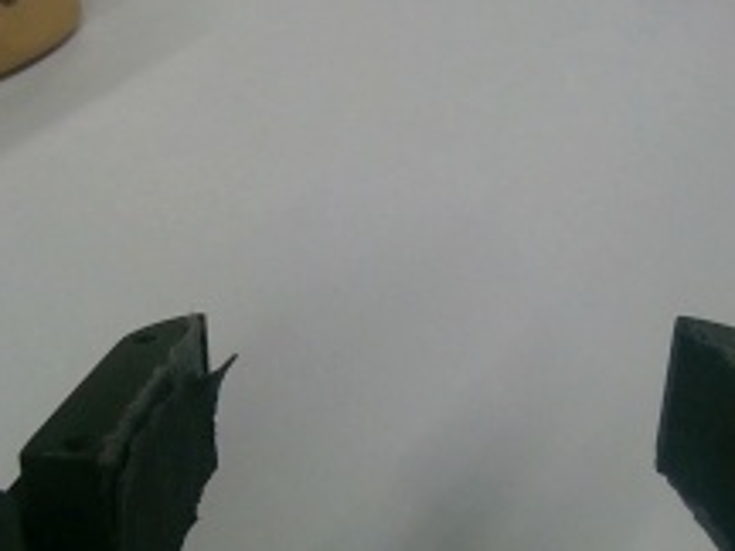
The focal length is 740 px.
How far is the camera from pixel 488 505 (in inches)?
6.54

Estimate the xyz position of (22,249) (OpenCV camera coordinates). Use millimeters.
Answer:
(-95, -7, 203)

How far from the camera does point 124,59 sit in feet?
0.826

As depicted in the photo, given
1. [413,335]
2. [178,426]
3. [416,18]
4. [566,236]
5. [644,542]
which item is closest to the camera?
[178,426]

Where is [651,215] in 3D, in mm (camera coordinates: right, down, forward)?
(85, -18, 222)

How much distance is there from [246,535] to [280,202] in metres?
0.098

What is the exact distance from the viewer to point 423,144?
23.5 centimetres

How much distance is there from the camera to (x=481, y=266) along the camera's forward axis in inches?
8.14

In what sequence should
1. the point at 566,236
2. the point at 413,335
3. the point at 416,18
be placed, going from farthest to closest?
the point at 416,18, the point at 566,236, the point at 413,335

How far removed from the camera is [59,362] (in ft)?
0.600

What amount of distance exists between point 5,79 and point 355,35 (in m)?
0.118

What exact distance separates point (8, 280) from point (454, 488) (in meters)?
0.129

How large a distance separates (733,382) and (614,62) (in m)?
0.204

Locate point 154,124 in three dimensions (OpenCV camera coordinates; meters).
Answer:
(-0.067, -0.047, 0.234)

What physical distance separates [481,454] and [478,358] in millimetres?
26

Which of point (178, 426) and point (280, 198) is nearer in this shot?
point (178, 426)

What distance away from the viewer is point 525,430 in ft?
0.582

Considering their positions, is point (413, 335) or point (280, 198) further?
point (280, 198)

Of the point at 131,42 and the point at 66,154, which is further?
the point at 131,42

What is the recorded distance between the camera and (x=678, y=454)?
0.309 ft

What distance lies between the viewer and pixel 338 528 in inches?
6.34

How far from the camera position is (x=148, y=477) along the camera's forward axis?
75mm

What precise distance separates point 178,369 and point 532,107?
0.622 ft
